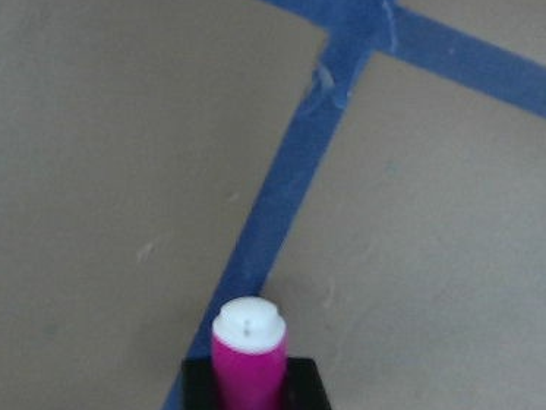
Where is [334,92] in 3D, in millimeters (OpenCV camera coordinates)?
(13, -24, 145)

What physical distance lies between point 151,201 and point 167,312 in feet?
0.09

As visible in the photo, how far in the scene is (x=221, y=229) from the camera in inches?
6.04

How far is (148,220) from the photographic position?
5.93 inches

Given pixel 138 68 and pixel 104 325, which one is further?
pixel 104 325

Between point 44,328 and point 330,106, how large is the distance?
8.3 cm

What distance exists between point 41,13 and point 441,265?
0.344ft

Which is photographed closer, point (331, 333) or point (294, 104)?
point (294, 104)

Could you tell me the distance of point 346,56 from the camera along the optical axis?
143 mm

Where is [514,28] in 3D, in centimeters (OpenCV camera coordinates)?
(5.0, -3.7, 14.5)

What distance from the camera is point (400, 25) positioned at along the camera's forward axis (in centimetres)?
14.2

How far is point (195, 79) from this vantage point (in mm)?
141

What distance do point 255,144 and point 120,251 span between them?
3.9 cm

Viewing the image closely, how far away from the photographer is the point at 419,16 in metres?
0.14

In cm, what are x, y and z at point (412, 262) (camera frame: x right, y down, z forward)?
(3.2, 1.3, 16.2)

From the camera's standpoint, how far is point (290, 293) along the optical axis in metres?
0.16

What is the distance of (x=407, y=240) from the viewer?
0.525 feet

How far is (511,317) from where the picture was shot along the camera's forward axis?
17.1 centimetres

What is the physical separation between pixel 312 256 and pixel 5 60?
0.08 m

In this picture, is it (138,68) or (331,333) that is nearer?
(138,68)

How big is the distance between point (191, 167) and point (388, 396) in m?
0.08
